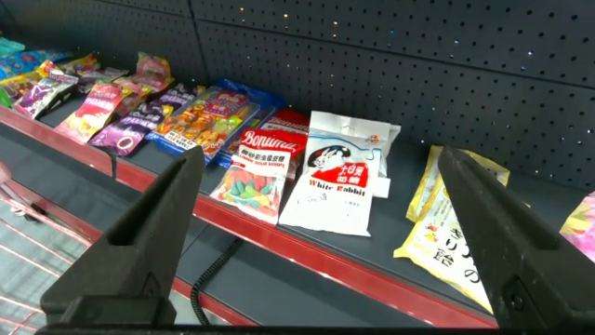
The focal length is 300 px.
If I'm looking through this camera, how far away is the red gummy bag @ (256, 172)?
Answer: 52.3 cm.
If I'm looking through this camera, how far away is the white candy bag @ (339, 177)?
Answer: 49.3 cm.
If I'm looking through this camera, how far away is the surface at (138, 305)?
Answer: 6.4 cm.
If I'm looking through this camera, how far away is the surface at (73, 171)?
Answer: 108.6 cm.
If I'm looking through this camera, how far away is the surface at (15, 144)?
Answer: 119.1 cm.
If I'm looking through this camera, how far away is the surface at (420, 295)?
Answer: 41.1 cm.
